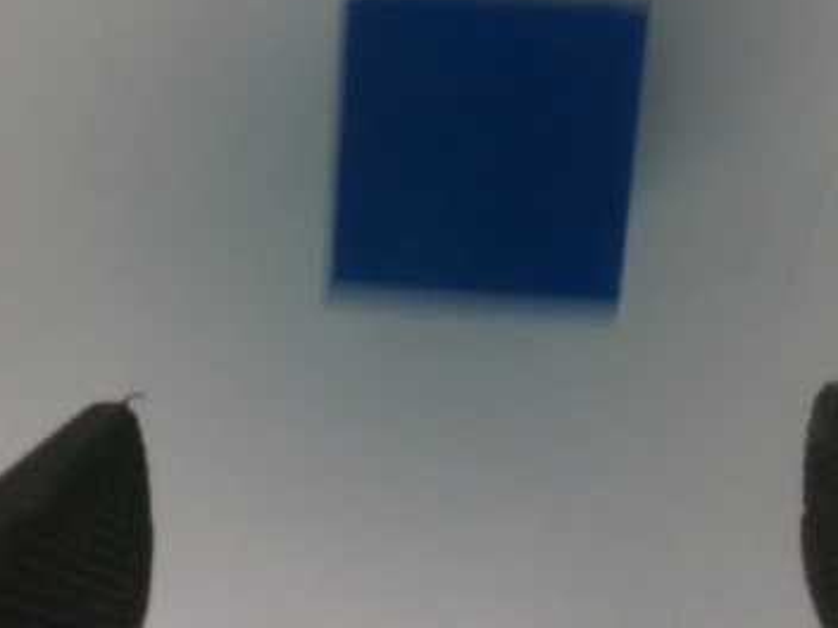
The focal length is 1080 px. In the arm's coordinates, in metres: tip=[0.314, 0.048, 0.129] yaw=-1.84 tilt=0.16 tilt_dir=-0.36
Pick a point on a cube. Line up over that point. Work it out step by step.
Cube: at (489, 151)
Where the gripper would land: (457, 317)
Gap right in the image ~ 0.006 m
Gap up in the image ~ 0.028 m
Image right, in the arm's axes = (cos(yaw), sin(yaw)) = (cos(-1.84), sin(-1.84)) = (-0.266, -0.964)
Image up, in the arm's axes = (-sin(yaw), cos(yaw)) = (0.964, -0.266)
Move = gap right * image right + gap up * image up = 0.006 * (-0.266, -0.964) + 0.028 * (0.964, -0.266) = (0.025, -0.013) m
Target = tip + move = (0.314, 0.048) + (0.025, -0.013) = (0.339, 0.035) m
Length of the move = sqrt(0.025**2 + (-0.013)**2) = 0.028 m
Lined up before moving (within 0.02 m)? 0.028 >= 0.02, so no
